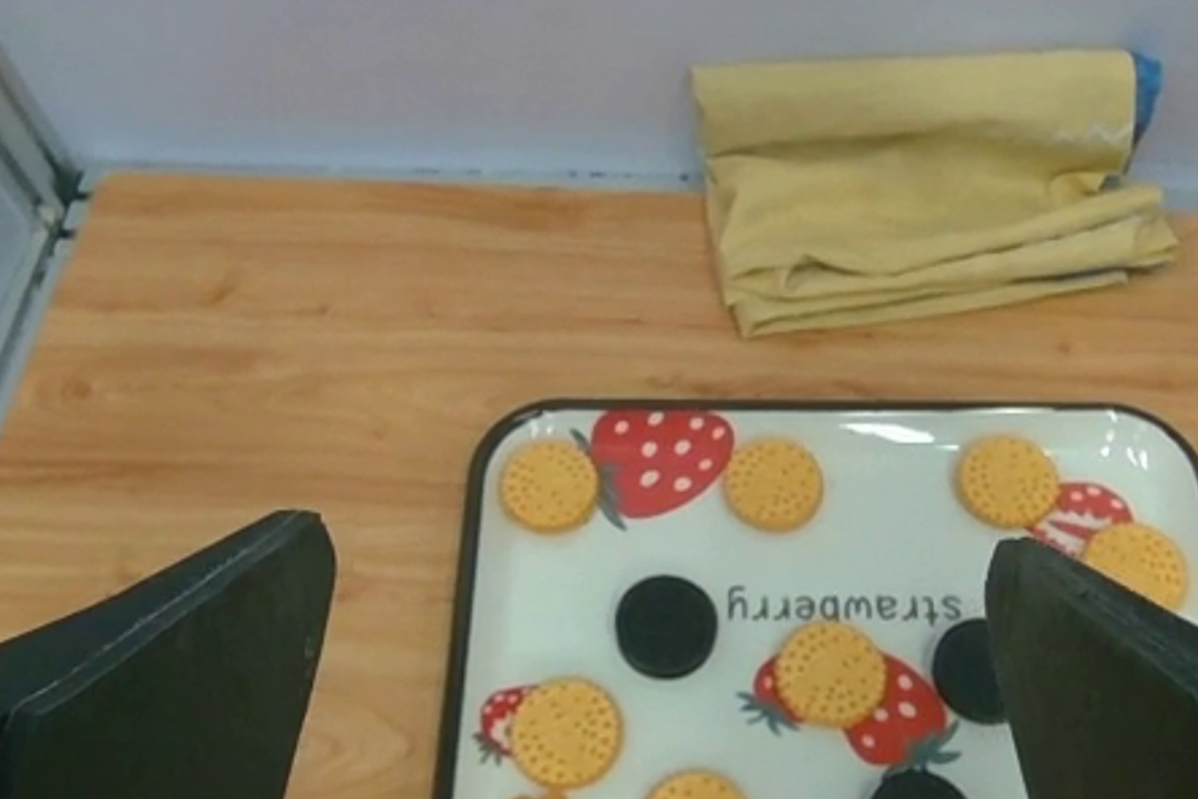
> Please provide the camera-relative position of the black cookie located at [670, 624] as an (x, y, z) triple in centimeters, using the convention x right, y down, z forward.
0.7, 9.8, 53.0
